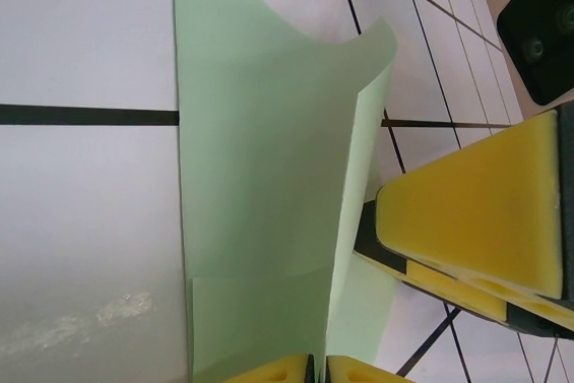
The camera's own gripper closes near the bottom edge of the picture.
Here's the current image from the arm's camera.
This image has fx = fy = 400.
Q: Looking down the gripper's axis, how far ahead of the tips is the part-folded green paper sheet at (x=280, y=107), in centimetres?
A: 7
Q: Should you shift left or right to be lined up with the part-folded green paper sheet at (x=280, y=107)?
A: left
